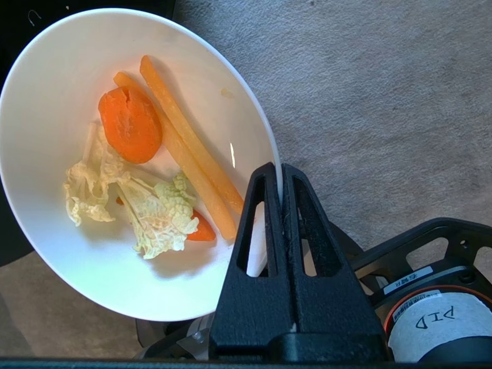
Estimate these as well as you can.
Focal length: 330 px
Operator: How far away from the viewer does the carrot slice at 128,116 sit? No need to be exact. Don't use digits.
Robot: Fifteen centimetres.
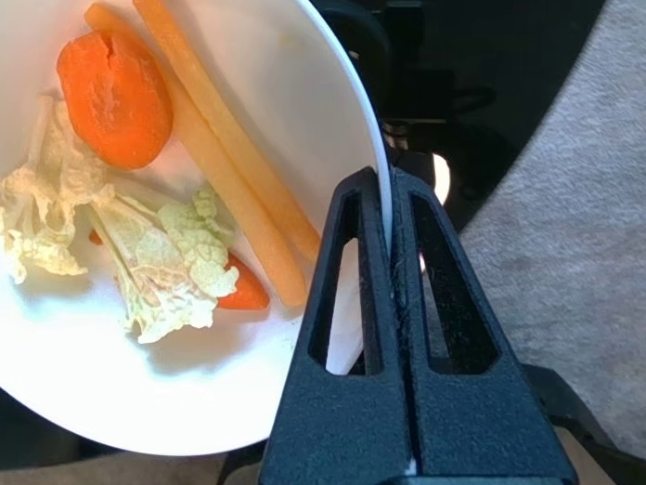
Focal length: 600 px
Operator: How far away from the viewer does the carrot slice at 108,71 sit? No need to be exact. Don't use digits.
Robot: Fifteen centimetres.
